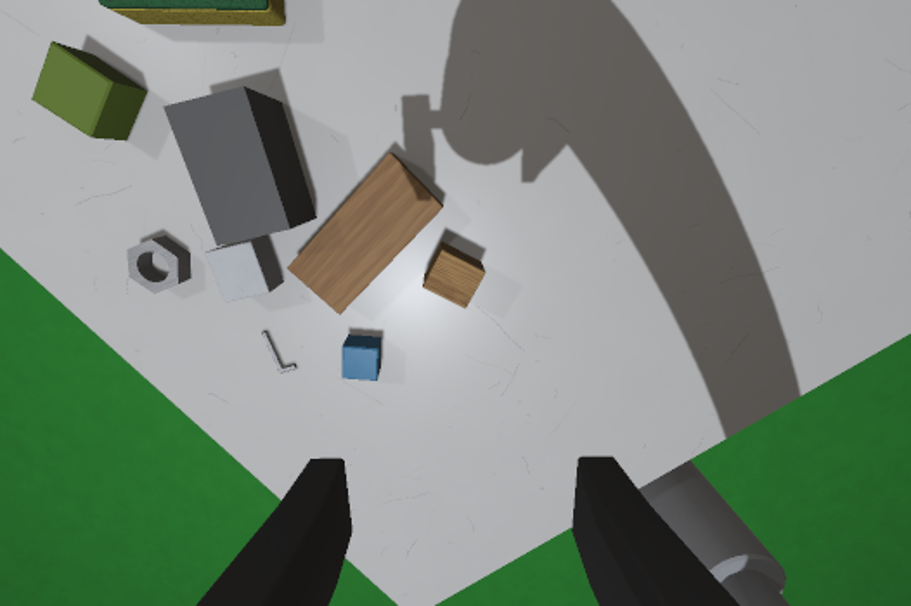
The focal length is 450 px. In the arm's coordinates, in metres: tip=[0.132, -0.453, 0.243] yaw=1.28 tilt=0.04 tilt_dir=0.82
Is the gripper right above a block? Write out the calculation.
Block: at (454, 274)
Spot straight below the gripper: (446, 279)
Gap right in the image: about 0.006 m
Gap up in the image: about 0.004 m
Image right, in the arm's axes = (cos(yaw), sin(yaw)) = (cos(1.28), sin(1.28)) = (0.287, 0.958)
Image up, in the arm's axes = (-sin(yaw), cos(yaw)) = (-0.958, 0.287)
Move = gap right * image right + gap up * image up = 0.006 * (0.287, 0.958) + 0.004 * (-0.958, 0.287) = (-0.002, 0.007) m
Target = tip + move = (0.132, -0.453) + (-0.002, 0.007) = (0.130, -0.446) m
Distance to move = sqrt((-0.002)^2 + 0.007^2) = 0.007 m
Lined up (within 0.02 m)? 0.007 < 0.02, so yes
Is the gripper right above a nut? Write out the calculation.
Nut: at (146, 265)
Spot straight below the gripper: (446, 279)
Gap right in the image: about -0.244 m
Gap up in the image: about 0.012 m
Image right, in the arm's axes = (cos(yaw), sin(yaw)) = (cos(1.28), sin(1.28)) = (0.287, 0.958)
Image up, in the arm's axes = (-sin(yaw), cos(yaw)) = (-0.958, 0.287)
Move = gap right * image right + gap up * image up = -0.244 * (0.287, 0.958) + 0.012 * (-0.958, 0.287) = (-0.082, -0.230) m
Target = tip + move = (0.132, -0.453) + (-0.082, -0.230) = (0.050, -0.683) m
Distance to move = sqrt((-0.082)^2 + (-0.230)^2) = 0.244 m
Lined up (within 0.02 m)? 0.244 >= 0.02, so no
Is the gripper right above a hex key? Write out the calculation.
Hex key: at (276, 355)
Spot straight below the gripper: (446, 279)
Gap right in the image: about -0.153 m
Gap up in the image: about -0.073 m
Image right, in the arm's axes = (cos(yaw), sin(yaw)) = (cos(1.28), sin(1.28)) = (0.287, 0.958)
Image up, in the arm's axes = (-sin(yaw), cos(yaw)) = (-0.958, 0.287)
Move = gap right * image right + gap up * image up = -0.153 * (0.287, 0.958) + (-0.073) * (-0.958, 0.287) = (0.026, -0.168) m
Target = tip + move = (0.132, -0.453) + (0.026, -0.168) = (0.158, -0.621) m
Distance to move = sqrt(0.026^2 + (-0.168)^2) = 0.170 m
Lined up (within 0.02 m)? 0.170 >= 0.02, so no
